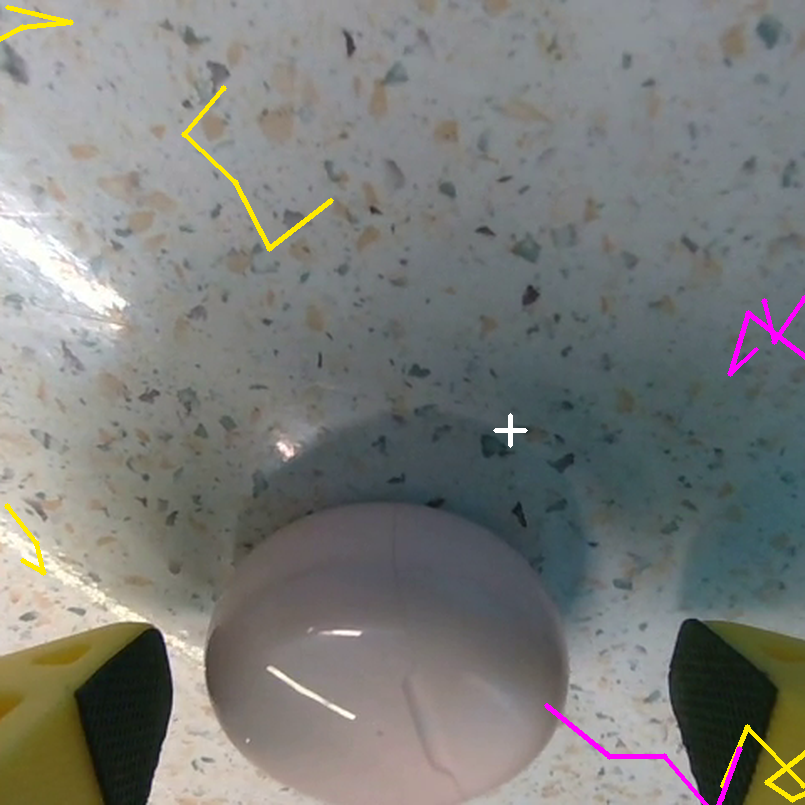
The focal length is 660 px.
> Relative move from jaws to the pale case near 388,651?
Left: 0.2 inches, then up: 0.5 inches, then back: 0.4 inches.
